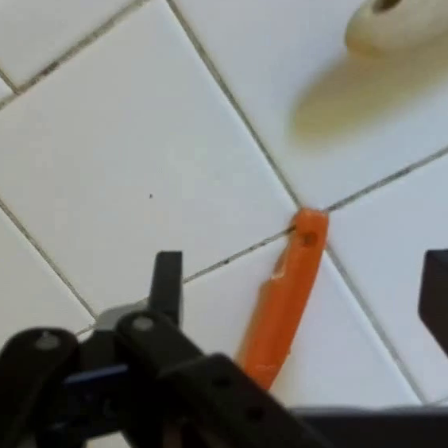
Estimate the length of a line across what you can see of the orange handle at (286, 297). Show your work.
Actual span ≈ 2.1 cm
Edges: (260, 288), (306, 305)
Span in the image = sqrt((306 - 260)^2 + (305 - 288)^2) = 49 px
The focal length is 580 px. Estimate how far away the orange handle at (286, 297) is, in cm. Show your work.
Depth = focal length * actual span / span in the image = 580 * 2.1 / 49 = 24.9 cm
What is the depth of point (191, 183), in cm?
23.6
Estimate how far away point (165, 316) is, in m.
0.12
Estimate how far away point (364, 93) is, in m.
0.21
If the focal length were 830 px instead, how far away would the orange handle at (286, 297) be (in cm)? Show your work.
Depth = focal length * actual span / span in the image = 830 * 2.1 / 49 = 35.6 cm
